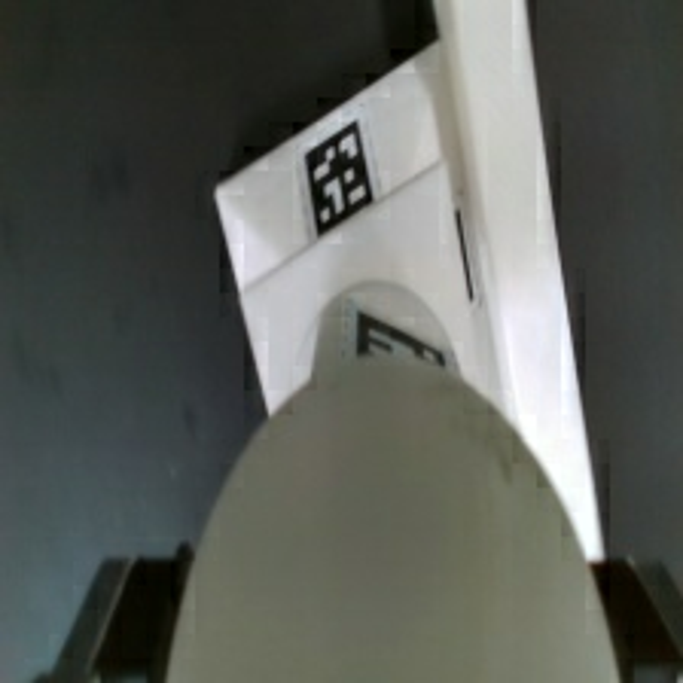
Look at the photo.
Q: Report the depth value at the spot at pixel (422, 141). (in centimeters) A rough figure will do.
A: 16 centimeters.
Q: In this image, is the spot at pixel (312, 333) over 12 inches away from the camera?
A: Nope.
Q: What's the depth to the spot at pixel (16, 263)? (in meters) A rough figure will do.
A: 0.19 meters.
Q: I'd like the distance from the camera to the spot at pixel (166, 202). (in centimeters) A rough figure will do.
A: 18 centimeters.
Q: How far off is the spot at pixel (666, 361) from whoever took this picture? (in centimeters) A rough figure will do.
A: 19 centimeters.
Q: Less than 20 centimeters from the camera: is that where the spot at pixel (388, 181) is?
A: Yep.
